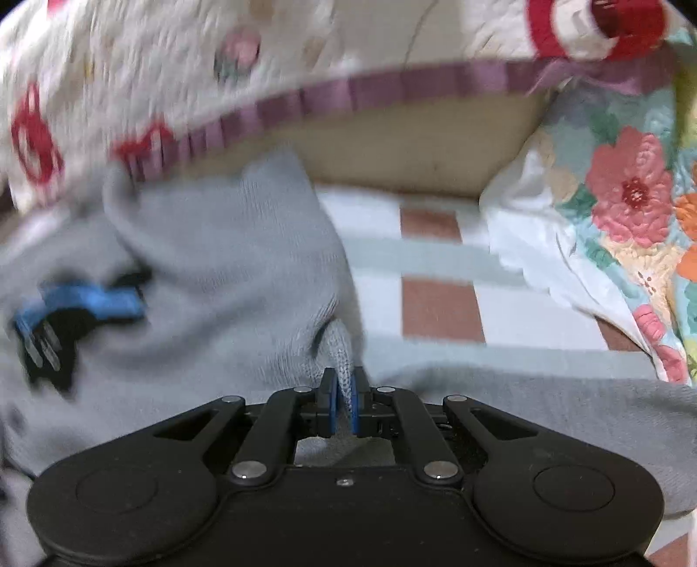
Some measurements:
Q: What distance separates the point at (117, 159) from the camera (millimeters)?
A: 406
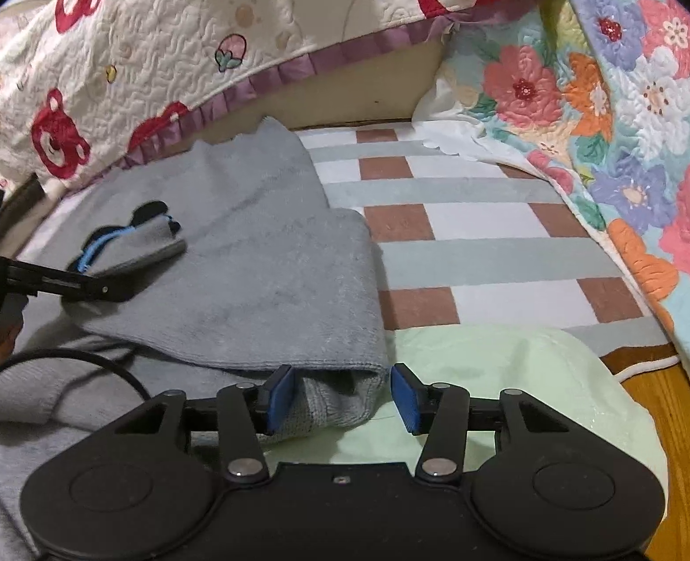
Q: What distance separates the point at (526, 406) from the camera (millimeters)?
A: 79
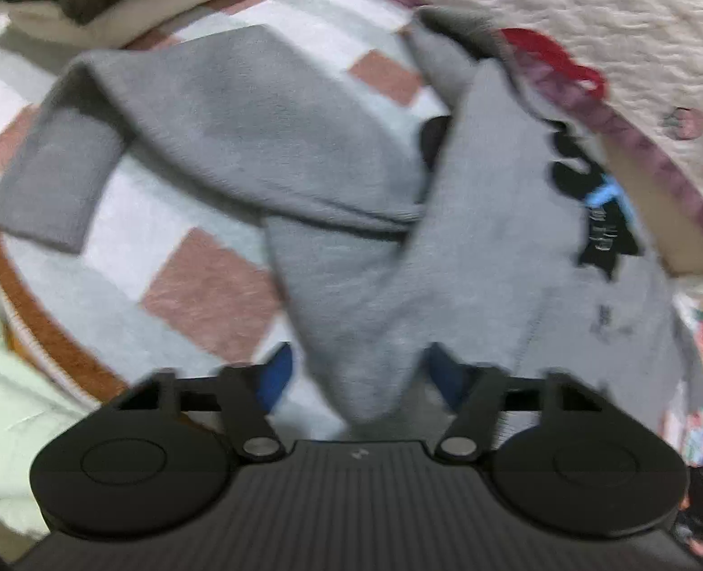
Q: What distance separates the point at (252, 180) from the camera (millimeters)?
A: 176
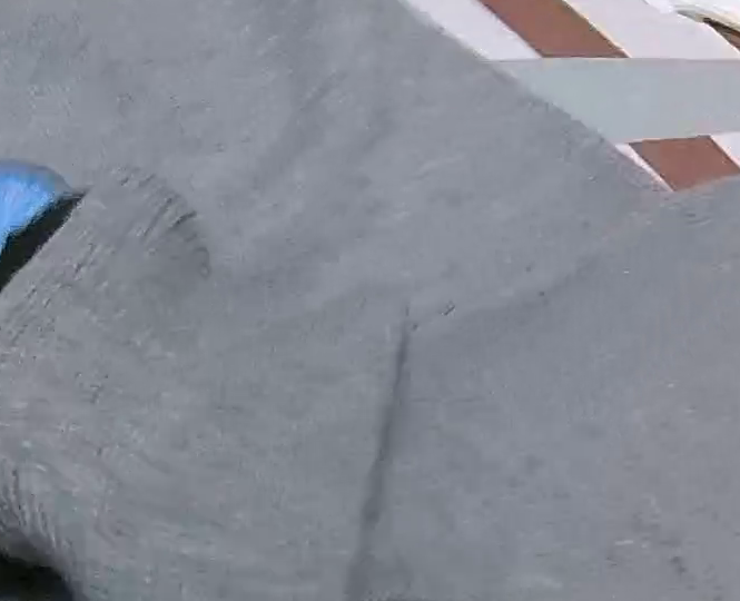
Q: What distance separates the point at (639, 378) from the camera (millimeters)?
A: 240
